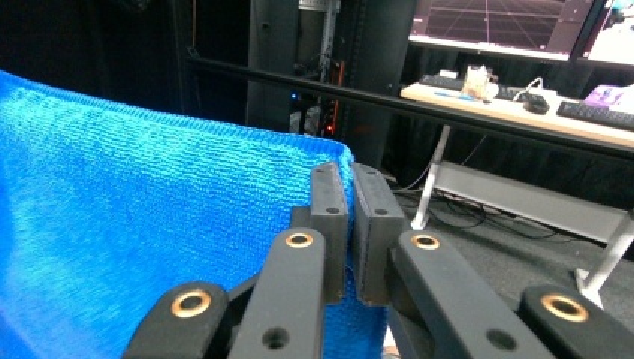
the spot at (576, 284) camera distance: 4.6 feet.
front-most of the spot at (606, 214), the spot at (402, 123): The spot at (606, 214).
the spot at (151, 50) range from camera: 4.2 feet.
